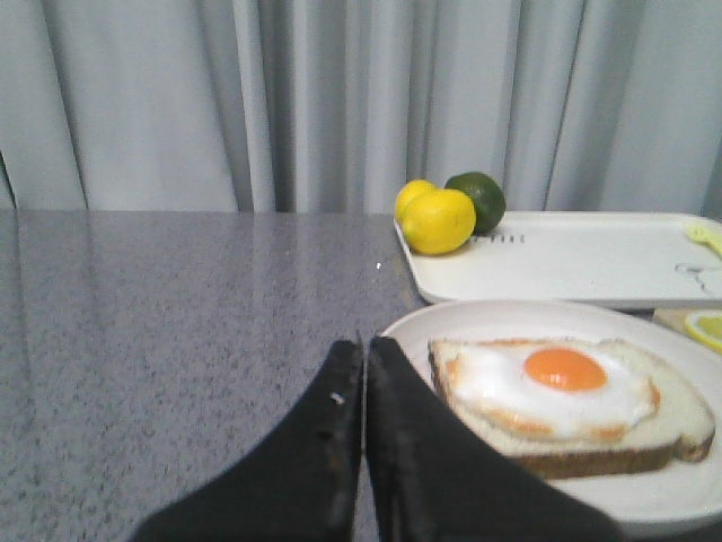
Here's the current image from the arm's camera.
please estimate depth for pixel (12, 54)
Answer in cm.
Pixel (12, 54) lies at roughly 62.4 cm from the camera.
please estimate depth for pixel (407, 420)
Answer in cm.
Pixel (407, 420) lies at roughly 8.3 cm from the camera.
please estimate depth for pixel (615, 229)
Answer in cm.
Pixel (615, 229) lies at roughly 64.1 cm from the camera.
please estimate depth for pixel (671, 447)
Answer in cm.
Pixel (671, 447) lies at roughly 25.9 cm from the camera.
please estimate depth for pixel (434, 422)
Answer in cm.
Pixel (434, 422) lies at roughly 8.2 cm from the camera.
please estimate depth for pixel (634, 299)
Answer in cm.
Pixel (634, 299) lies at roughly 42.9 cm from the camera.
